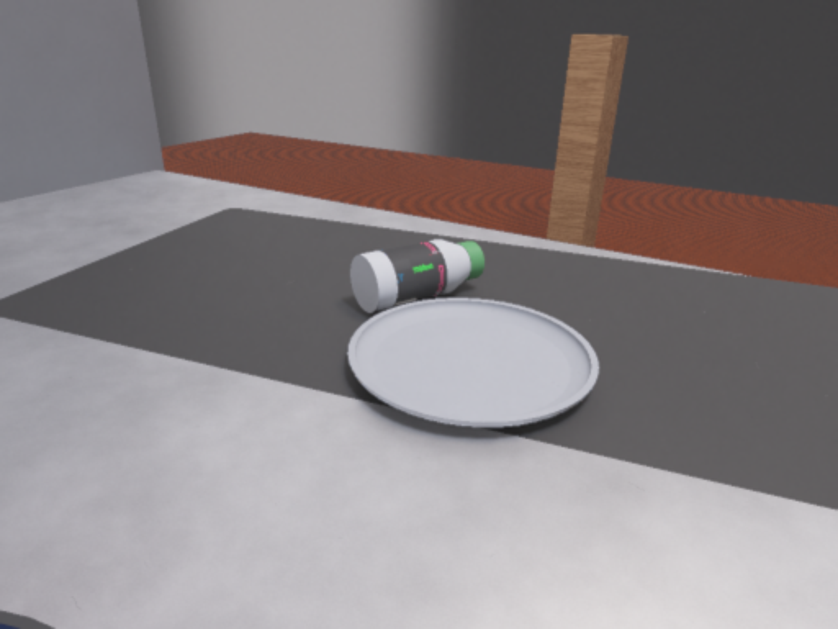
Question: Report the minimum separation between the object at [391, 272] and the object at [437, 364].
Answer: About 0.7 cm

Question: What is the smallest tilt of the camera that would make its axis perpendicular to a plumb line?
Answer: About 26°

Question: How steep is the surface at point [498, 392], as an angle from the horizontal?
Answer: About 0°

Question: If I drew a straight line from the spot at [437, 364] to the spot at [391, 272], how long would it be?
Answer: About 8.4 cm

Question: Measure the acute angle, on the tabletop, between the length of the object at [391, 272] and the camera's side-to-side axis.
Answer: About 34°

